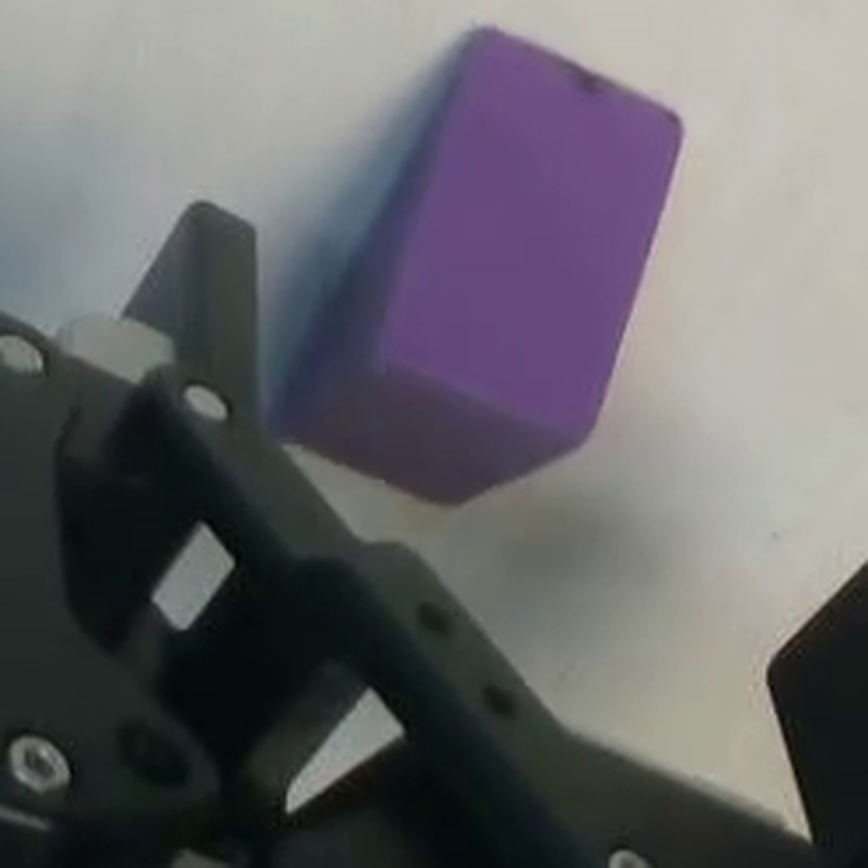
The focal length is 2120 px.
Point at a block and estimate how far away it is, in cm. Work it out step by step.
Location: (453, 365)
Edges: (398, 484), (600, 80)
Apparent span = √((600 − 398)² + (484 − 80)²) = 452 px
Actual span ≈ 5.6 cm
Depth = focal length × actual span / apparent span = 2120 × 5.6 / 452 = 26.3 cm
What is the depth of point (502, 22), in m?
0.25
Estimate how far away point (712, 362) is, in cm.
27.5
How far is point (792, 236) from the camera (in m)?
0.27
